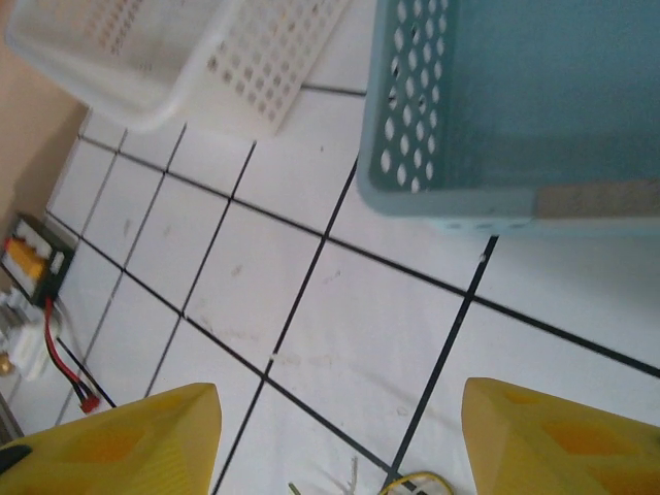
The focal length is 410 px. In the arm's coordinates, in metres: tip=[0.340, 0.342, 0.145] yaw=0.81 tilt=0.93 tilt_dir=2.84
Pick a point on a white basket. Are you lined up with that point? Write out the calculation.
White basket: at (221, 64)
Spot straight below the gripper: (475, 396)
Gap right in the image ≈ -0.090 m
Gap up in the image ≈ 0.173 m
Image right, in the arm's axes = (cos(yaw), sin(yaw)) = (cos(0.81), sin(0.81)) = (0.689, 0.724)
Image up, in the arm's axes = (-sin(yaw), cos(yaw)) = (-0.724, 0.689)
Move = gap right * image right + gap up * image up = -0.090 * (0.689, 0.724) + 0.173 * (-0.724, 0.689) = (-0.187, 0.054) m
New position = tip + move = (0.340, 0.342) + (-0.187, 0.054) = (0.153, 0.396) m
Length of the move = sqrt((-0.187)^2 + 0.054^2) = 0.195 m
Lined up (within 0.02 m)? 0.195 >= 0.02, so no
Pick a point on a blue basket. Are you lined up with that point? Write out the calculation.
Blue basket: at (512, 116)
Spot straight below the gripper: (475, 396)
Gap right in the image ≈ 0.040 m
Gap up in the image ≈ 0.140 m
Image right, in the arm's axes = (cos(yaw), sin(yaw)) = (cos(0.81), sin(0.81)) = (0.689, 0.724)
Image up, in the arm's axes = (-sin(yaw), cos(yaw)) = (-0.724, 0.689)
Move = gap right * image right + gap up * image up = 0.040 * (0.689, 0.724) + 0.140 * (-0.724, 0.689) = (-0.074, 0.125) m
New position = tip + move = (0.340, 0.342) + (-0.074, 0.125) = (0.266, 0.467) m
Length of the move = sqrt((-0.074)^2 + 0.125^2) = 0.145 m
Lined up (within 0.02 m)? 0.145 >= 0.02, so no
